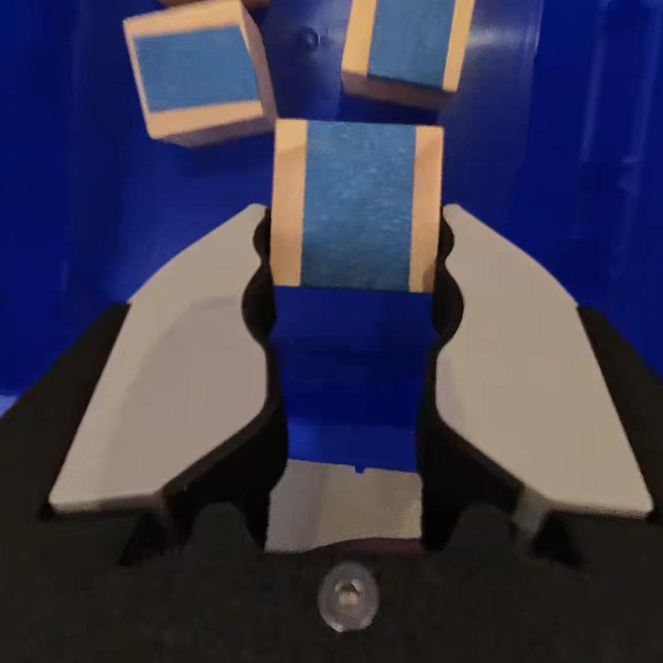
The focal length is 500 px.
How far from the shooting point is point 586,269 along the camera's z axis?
144 millimetres

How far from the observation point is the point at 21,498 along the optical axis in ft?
0.221

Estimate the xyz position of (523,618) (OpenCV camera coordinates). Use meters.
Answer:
(0.019, 0.026, 0.052)

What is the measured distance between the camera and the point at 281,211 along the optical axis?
0.111 m

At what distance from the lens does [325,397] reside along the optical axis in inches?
7.73

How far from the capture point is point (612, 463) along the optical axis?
0.068m

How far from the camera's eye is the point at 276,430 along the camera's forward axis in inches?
3.04

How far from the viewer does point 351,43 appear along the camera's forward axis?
0.148 metres

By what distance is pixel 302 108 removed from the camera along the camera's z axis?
191 millimetres

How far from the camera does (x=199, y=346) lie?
86 mm
